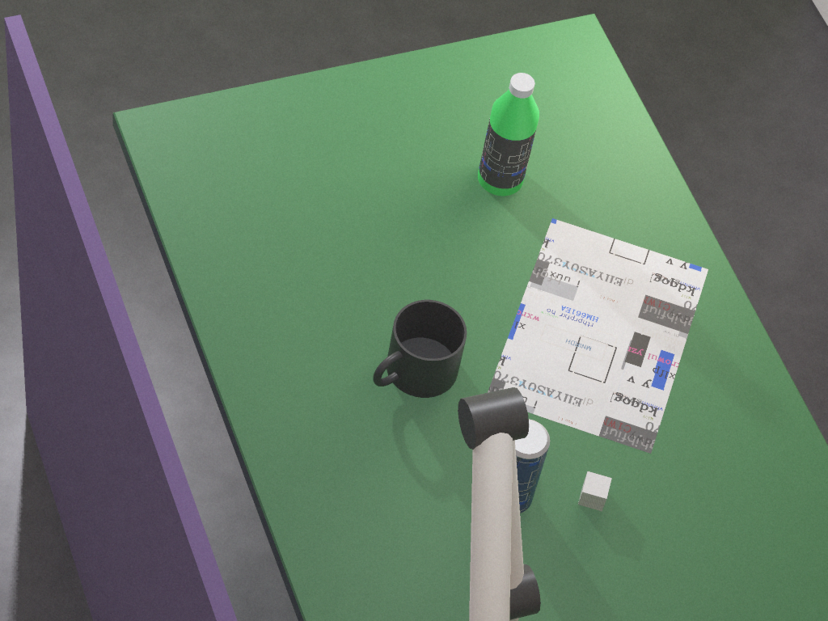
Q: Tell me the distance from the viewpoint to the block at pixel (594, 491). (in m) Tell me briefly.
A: About 2.58m.
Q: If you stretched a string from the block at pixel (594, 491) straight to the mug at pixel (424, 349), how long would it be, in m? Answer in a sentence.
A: The distance is about 0.28m.
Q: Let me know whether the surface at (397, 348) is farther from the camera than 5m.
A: no
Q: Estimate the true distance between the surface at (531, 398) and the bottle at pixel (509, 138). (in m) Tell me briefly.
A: Best guess: 0.33m.
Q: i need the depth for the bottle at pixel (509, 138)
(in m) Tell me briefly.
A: 2.77m, roughly.
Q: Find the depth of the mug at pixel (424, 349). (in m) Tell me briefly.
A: 2.70m from the camera.
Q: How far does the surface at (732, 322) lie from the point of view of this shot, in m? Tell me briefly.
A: About 2.78m from the camera.
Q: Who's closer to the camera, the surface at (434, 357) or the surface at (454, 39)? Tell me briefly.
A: Should be the surface at (434, 357).
